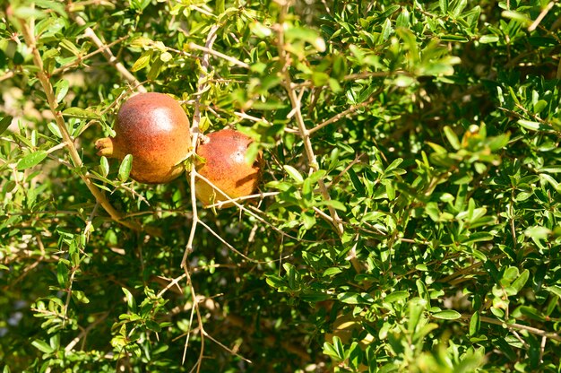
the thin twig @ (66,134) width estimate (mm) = 6
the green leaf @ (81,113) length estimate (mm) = 29
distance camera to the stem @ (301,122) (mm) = 619
